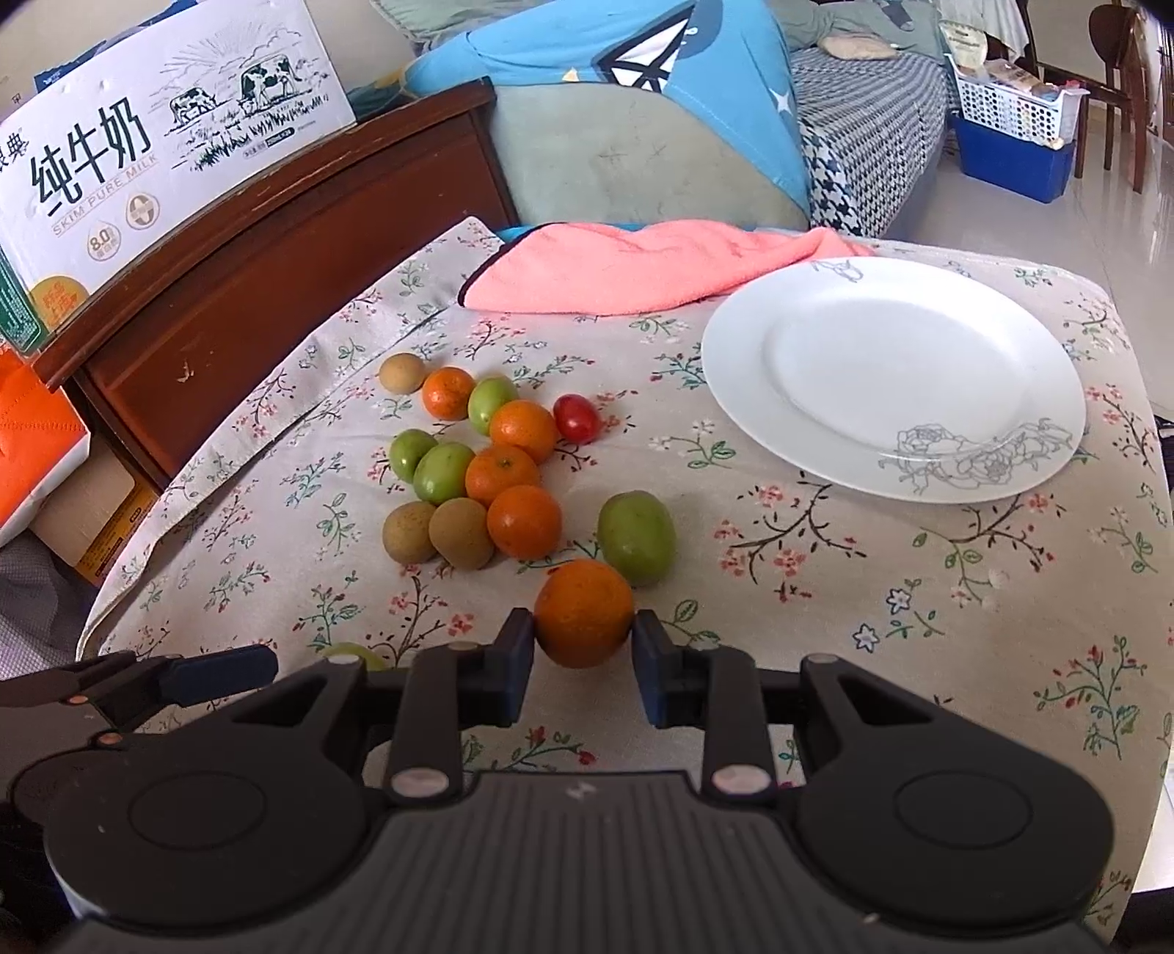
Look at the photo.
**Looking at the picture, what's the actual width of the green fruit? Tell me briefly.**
The green fruit is roughly 28 mm across.

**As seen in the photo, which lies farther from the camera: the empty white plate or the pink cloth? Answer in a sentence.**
In terms of distance to the camera, between the empty white plate and the pink cloth the larger belongs to the pink cloth.

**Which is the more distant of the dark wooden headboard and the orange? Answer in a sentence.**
Of the dark wooden headboard and the orange, the more distant from the viewpoint is the dark wooden headboard.

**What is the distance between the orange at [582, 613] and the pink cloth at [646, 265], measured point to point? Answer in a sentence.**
The 3D distance between the orange and the pink cloth comes to 273 mm.

